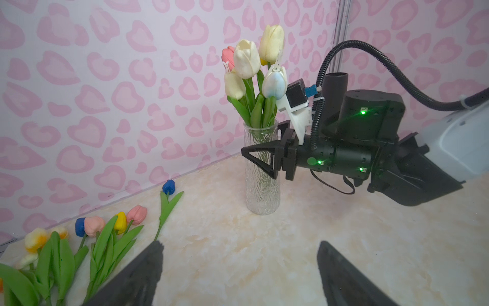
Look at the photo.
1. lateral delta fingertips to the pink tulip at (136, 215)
9.1 inches to the left
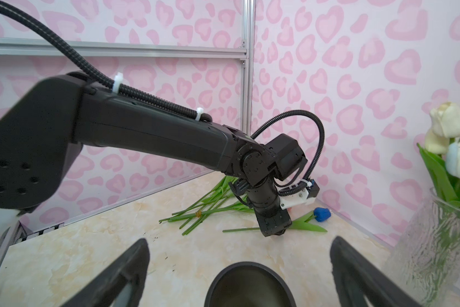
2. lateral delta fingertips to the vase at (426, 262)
12.1 inches to the right
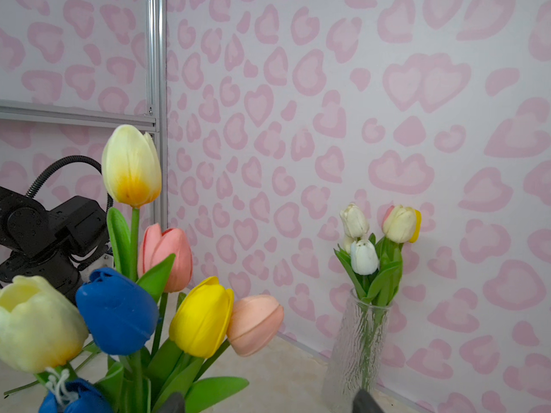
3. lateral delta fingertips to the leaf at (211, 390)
1.4 inches to the left
